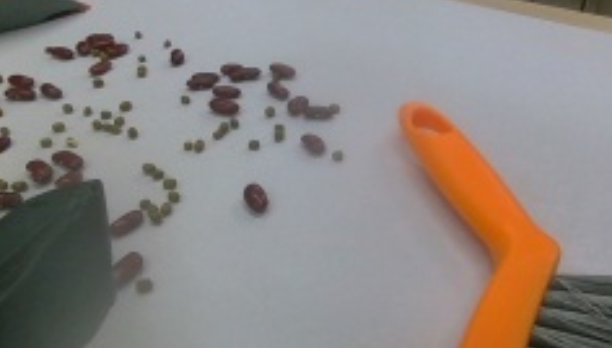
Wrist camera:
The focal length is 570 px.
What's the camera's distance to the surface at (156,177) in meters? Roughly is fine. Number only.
0.24
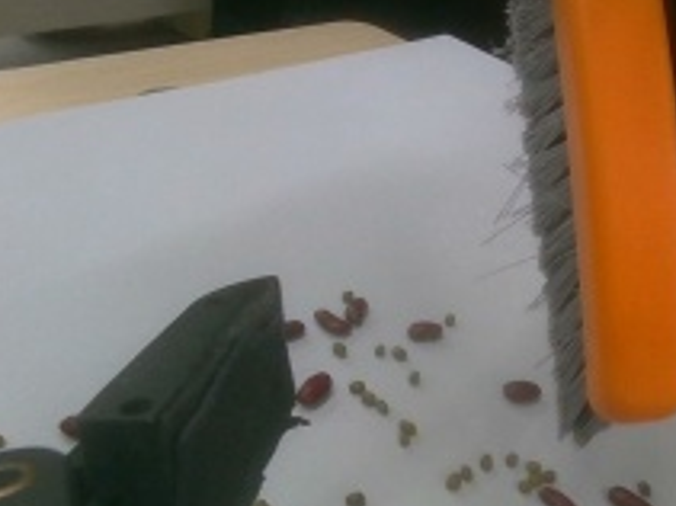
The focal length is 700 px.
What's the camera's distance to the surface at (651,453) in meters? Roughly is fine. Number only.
0.24
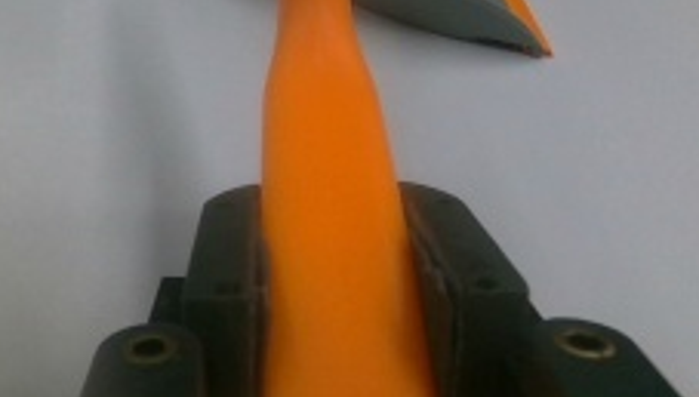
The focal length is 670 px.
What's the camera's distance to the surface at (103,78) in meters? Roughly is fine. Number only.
0.21
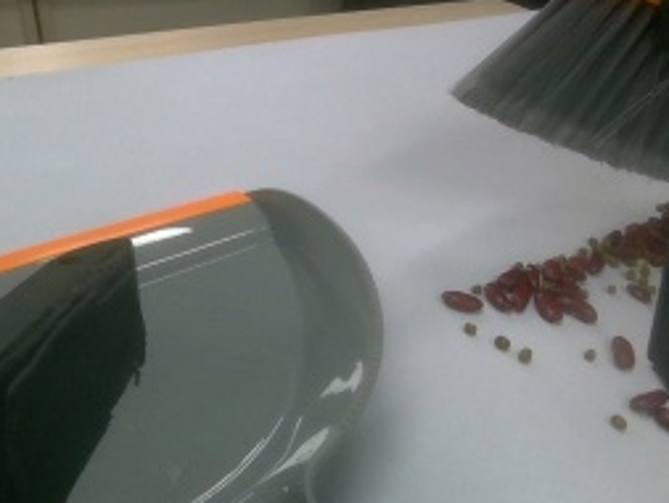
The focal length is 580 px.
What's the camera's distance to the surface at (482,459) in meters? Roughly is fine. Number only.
0.18
